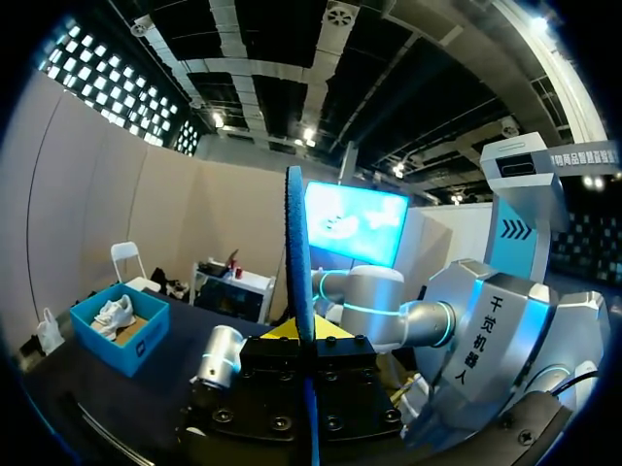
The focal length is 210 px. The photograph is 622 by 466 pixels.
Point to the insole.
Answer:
(296, 253)

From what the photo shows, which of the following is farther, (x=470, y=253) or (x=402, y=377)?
(x=470, y=253)

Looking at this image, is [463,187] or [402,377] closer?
[402,377]

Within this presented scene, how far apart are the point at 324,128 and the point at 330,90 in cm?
194.0

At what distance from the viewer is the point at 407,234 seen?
2.366 meters

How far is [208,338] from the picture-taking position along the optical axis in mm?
773

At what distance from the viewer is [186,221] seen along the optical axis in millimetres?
2443

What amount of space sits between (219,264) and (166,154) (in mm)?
1593

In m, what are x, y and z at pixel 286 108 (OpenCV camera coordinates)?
(-0.791, -4.450, 6.028)

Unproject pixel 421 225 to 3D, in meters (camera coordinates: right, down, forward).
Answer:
(1.405, -0.150, 2.307)

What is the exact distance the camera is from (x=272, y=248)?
2.421 meters

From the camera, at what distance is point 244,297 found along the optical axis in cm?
183.8

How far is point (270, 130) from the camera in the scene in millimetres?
7346

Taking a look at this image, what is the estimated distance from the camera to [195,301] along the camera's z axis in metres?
1.816

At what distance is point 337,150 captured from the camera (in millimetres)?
7761

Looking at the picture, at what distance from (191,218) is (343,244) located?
199.6 centimetres

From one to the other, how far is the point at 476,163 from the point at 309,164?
6841mm

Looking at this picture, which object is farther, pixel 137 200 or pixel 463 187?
pixel 463 187
